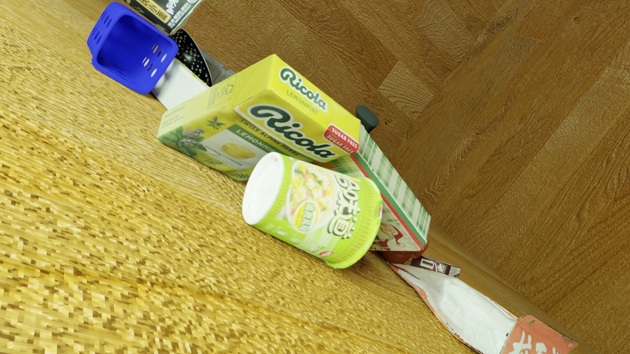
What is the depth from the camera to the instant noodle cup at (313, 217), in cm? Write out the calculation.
Edge pixels: (251, 173), (376, 235)
Actual size parallel to the image plane ≈ 13.5 cm
Apparent size = √((376 - 251)² + (235 - 173)²) = 140 px
Focal length ≈ 450 px
Depth = focal length · actual size / apparent size = 450 · 13.5 / 140 = 43.4 cm
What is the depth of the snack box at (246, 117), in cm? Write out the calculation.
Edge pixels: (158, 139), (333, 100)
Actual size parallel to the image plane ≈ 17.8 cm
Apparent size = √((333 - 158)² + (139 - 100)²) = 179 px
Depth = focal length · actual size / apparent size = 450 · 17.8 / 179 = 44.7 cm
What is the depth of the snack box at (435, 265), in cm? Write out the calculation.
Edge pixels: (412, 259), (459, 272)
Actual size parallel to the image plane ≈ 8.6 cm
Apparent size = √((459 - 412)² + (272 - 259)²) = 49 px
Depth = focal length · actual size / apparent size = 450 · 8.6 / 49 = 79.0 cm
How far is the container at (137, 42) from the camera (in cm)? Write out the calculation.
Edge pixels: (95, 24), (165, 72)
Actual size parallel to the image plane ≈ 11.6 cm
Apparent size = √((165 - 95)² + (72 - 24)²) = 85 px
Depth = focal length · actual size / apparent size = 450 · 11.6 / 85 = 61.4 cm
